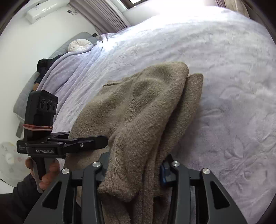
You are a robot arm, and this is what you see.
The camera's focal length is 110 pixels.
Estimate the camera's range to the point at (x=195, y=83). In centimeters, please. Number only.
8.7
Estimate the camera's range to the point at (x=86, y=62). In centimeters, please. Number only.
79.2
Estimate the camera's range to the point at (x=147, y=82). In centimeters, please. Number only.
10.9
Estimate the camera's range to the point at (x=149, y=168). In centimeters, please. Number only.
7.2
Estimate the camera's range to the point at (x=131, y=67). In centimeters, please. Number only.
27.5
Estimate the camera's range to the point at (x=200, y=66). In centimeters, please. Number only.
13.6
